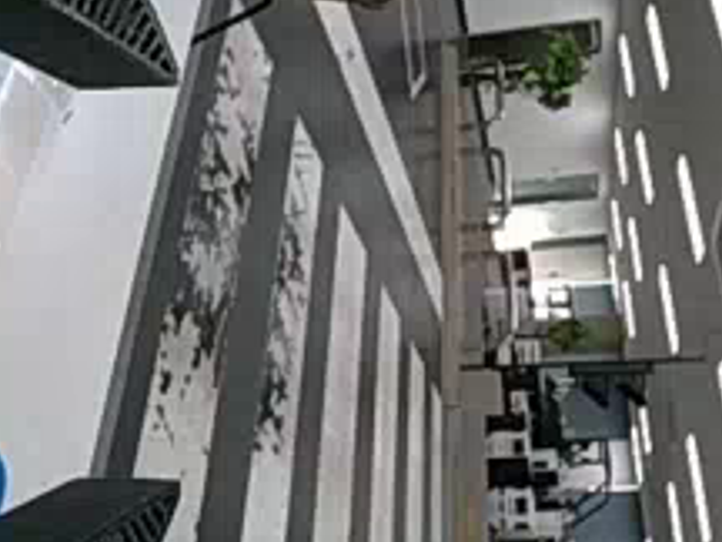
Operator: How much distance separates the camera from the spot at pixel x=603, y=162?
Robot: Roughly 10706 millimeters from the viewpoint.
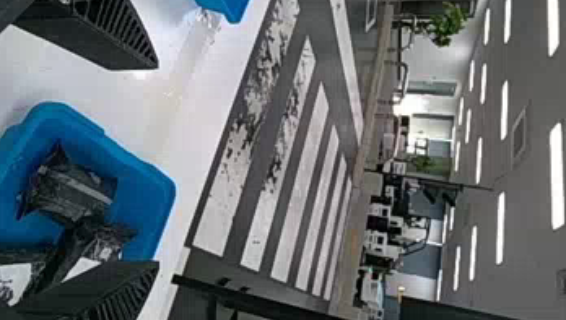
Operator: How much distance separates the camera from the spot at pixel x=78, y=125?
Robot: Roughly 368 millimeters from the viewpoint.
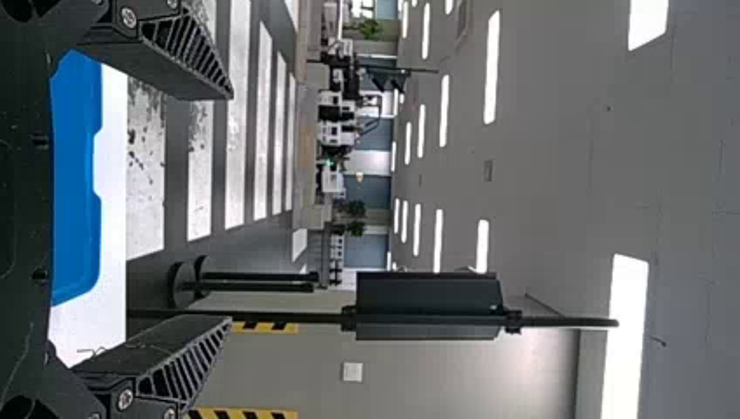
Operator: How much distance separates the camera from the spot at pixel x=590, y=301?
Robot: Roughly 2448 millimeters from the viewpoint.
